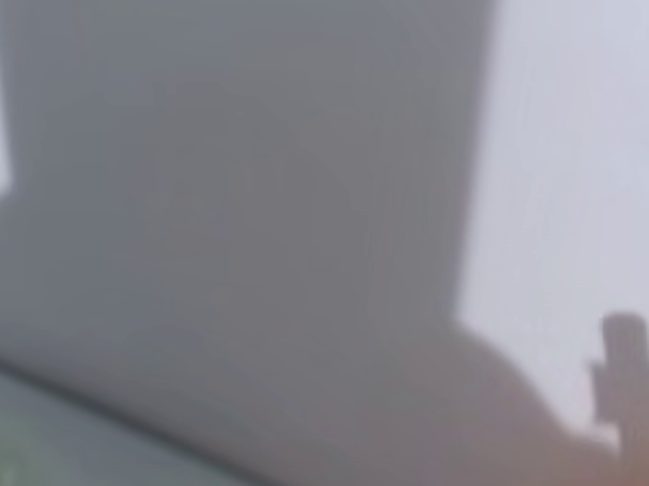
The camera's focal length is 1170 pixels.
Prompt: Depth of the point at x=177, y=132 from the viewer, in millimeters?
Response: 471mm.

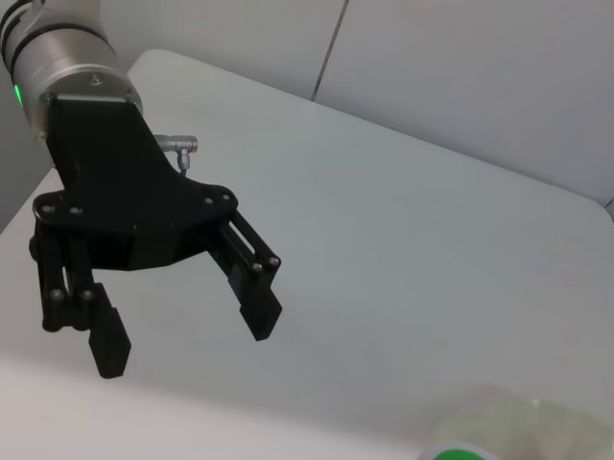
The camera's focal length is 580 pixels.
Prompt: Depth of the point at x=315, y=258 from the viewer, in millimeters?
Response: 509mm.

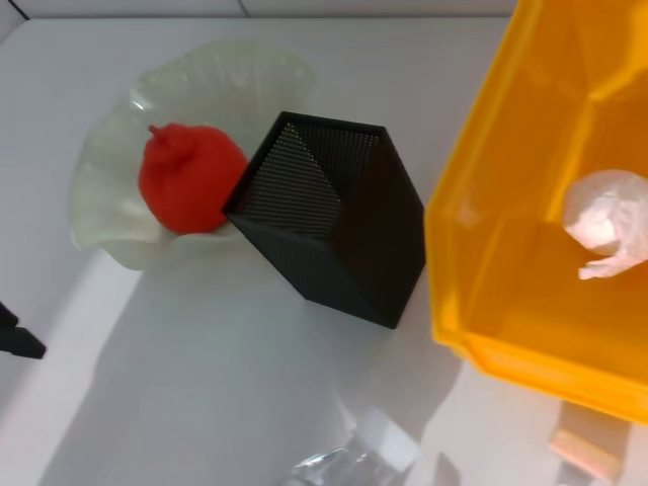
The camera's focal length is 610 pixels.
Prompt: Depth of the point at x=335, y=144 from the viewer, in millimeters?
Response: 350mm.

